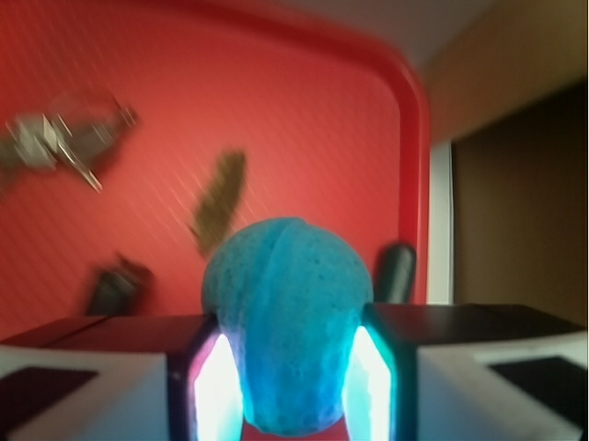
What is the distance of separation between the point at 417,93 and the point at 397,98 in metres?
0.017

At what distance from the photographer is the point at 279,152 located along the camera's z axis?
0.728 feet

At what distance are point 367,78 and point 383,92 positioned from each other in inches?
0.70

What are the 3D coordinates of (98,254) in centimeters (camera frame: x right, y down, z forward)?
(-11.2, 1.8, 18.3)

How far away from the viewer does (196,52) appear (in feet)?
0.694

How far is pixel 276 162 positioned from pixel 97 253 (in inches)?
5.22

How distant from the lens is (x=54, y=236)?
0.584 feet

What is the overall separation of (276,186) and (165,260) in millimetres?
91

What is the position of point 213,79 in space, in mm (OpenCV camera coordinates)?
(-48, -104, 213)

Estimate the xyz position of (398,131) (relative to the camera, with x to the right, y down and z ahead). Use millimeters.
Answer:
(99, -78, 251)

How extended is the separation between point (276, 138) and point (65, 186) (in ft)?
0.468

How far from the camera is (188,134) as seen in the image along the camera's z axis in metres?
0.205

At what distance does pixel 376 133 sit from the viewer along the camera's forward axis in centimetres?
24.5

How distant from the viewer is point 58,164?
0.181 metres

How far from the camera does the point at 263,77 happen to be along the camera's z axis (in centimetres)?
22.4

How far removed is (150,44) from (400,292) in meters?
0.247

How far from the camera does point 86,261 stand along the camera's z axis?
0.593 ft

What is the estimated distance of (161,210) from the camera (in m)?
0.196
